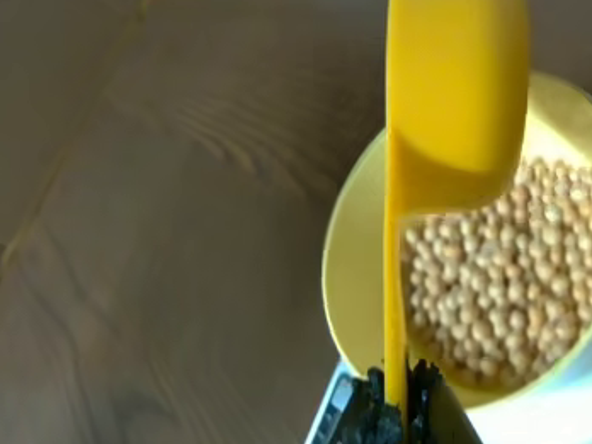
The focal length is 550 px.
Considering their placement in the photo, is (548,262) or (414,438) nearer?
(414,438)

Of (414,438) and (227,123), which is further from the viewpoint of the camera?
(227,123)

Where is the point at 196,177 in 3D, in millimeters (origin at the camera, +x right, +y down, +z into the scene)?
(-88, -40, 528)

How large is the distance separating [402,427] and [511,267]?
0.420 ft

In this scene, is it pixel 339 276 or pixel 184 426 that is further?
pixel 184 426

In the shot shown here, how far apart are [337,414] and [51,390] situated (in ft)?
1.371

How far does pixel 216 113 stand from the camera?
0.547 metres

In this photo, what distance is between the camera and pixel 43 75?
832 mm

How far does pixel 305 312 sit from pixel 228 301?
8.6 centimetres

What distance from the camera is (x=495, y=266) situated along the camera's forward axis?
0.194 meters

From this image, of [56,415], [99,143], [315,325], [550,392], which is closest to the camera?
[550,392]

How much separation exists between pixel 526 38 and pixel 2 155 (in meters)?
0.859

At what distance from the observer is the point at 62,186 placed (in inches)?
32.56

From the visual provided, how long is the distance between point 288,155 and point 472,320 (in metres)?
0.259

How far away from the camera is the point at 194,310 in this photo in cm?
44.3

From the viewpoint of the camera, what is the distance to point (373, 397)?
0.287 ft

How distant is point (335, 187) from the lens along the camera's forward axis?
0.369 m

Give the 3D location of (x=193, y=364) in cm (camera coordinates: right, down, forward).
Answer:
(-7.3, 10.4, 41.7)

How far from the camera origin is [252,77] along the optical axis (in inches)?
20.46

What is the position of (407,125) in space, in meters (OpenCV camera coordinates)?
(0.022, -0.019, 0.107)

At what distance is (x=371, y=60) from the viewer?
1.288 feet

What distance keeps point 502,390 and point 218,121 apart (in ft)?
1.354

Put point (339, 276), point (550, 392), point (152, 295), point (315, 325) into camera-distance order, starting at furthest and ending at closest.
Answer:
point (152, 295), point (315, 325), point (339, 276), point (550, 392)
